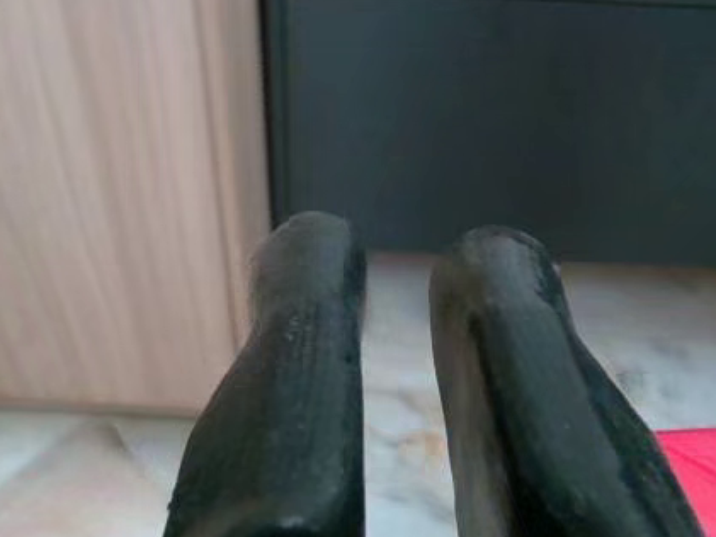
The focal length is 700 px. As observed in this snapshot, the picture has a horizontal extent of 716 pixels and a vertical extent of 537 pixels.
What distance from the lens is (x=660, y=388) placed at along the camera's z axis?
1.017 m

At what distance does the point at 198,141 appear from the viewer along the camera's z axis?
599 millimetres

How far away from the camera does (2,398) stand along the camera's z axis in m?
0.841

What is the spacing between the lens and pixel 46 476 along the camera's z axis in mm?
862

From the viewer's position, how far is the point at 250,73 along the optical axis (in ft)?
2.222

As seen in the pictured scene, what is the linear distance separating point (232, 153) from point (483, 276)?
0.551 m

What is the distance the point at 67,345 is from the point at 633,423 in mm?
790

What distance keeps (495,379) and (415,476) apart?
0.860 metres

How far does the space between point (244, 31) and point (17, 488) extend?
0.615 meters

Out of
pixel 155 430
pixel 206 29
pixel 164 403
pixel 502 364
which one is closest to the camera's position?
pixel 502 364

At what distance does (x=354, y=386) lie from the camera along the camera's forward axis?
72 millimetres

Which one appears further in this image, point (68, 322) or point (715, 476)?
point (68, 322)

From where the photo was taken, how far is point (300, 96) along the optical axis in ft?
2.464

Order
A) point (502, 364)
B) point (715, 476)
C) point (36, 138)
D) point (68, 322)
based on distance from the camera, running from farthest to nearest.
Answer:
point (68, 322) → point (36, 138) → point (715, 476) → point (502, 364)

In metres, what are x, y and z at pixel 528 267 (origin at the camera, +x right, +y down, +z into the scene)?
(0.021, 0.000, 0.087)

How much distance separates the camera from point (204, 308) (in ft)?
2.393

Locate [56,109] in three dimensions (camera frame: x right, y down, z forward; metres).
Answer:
(-0.258, -0.136, 0.584)

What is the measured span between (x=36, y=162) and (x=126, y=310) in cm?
18.8

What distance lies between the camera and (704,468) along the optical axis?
0.385 meters

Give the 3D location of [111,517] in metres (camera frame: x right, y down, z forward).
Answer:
(-0.291, 0.293, 0.826)

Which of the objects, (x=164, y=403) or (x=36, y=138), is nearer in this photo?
(x=36, y=138)

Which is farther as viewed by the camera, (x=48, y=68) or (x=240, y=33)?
(x=240, y=33)

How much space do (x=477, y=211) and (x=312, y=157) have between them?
212 mm
